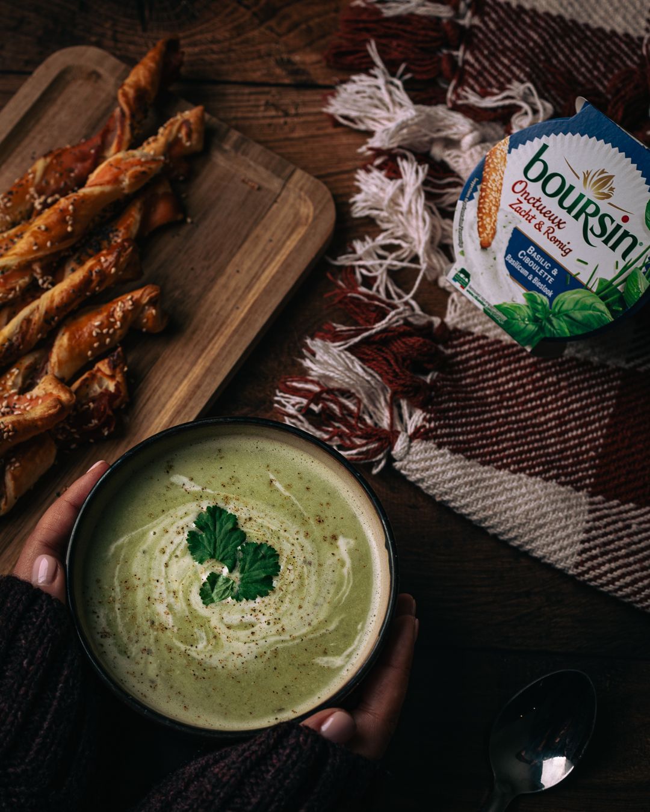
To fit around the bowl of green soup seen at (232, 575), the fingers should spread 15.4 cm.
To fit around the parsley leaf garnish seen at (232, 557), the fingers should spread 4.9 cm.
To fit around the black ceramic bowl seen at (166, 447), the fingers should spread 15.2 cm.
